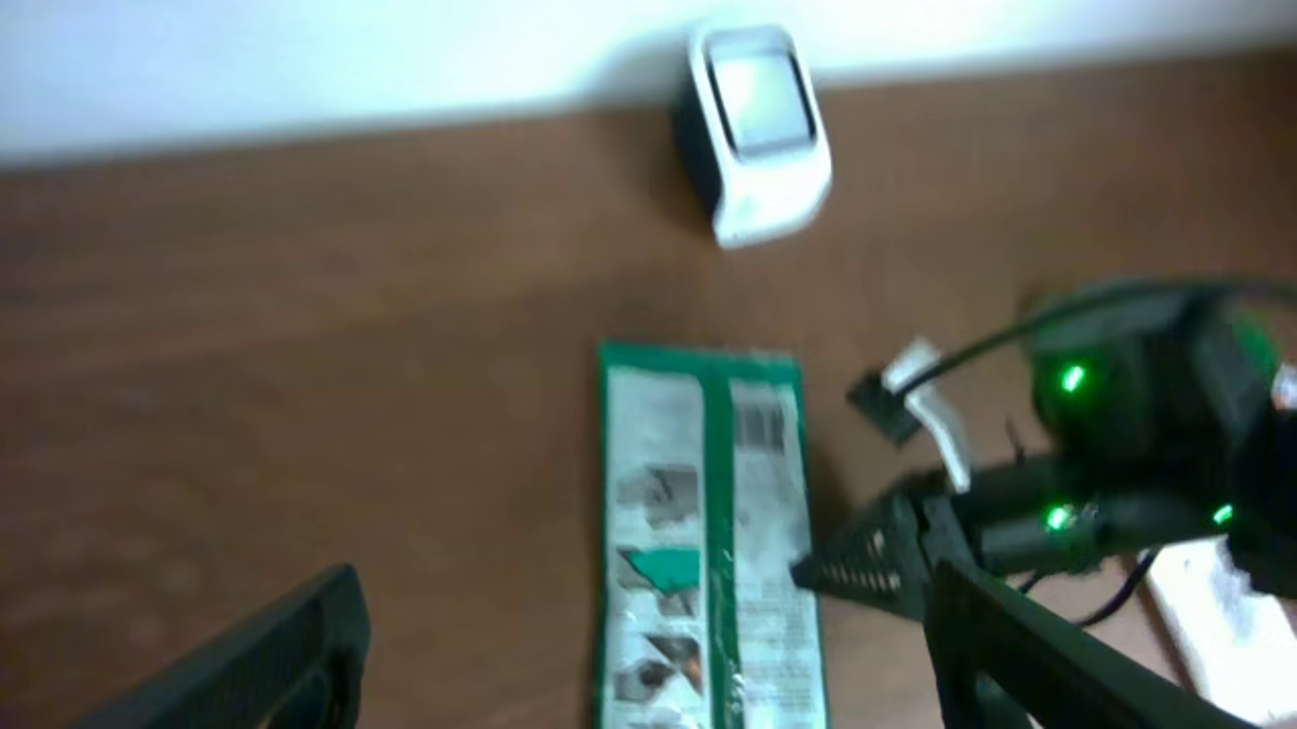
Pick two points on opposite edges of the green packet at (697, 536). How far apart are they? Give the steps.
Physical span ~ 13.2 cm
Endpoints: (602, 536), (809, 536)
Span in the image = 809 - 602 = 207 px
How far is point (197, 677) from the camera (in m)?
0.063
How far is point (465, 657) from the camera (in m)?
0.360
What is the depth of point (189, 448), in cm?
36.8
